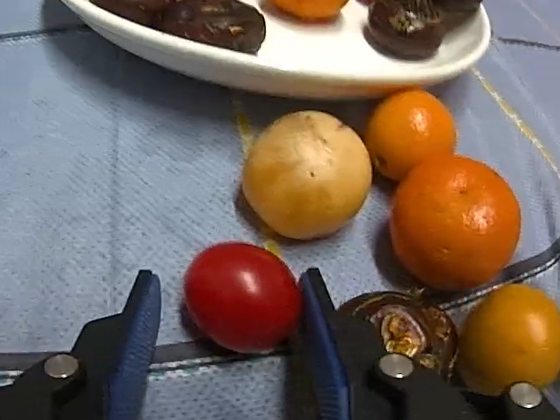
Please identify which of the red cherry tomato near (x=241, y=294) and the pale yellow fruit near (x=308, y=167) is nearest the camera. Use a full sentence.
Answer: Looking at the red cherry tomato near (x=241, y=294) and the pale yellow fruit near (x=308, y=167), the camera sits closer to the red cherry tomato.
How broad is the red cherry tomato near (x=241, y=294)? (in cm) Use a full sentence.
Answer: The real-world width of the red cherry tomato near (x=241, y=294) is close to 3.0 cm.
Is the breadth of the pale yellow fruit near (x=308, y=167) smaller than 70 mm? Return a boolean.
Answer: true
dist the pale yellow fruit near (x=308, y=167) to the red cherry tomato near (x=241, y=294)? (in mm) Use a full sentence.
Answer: The actual distance between the pale yellow fruit near (x=308, y=167) and the red cherry tomato near (x=241, y=294) is close to 45 mm.
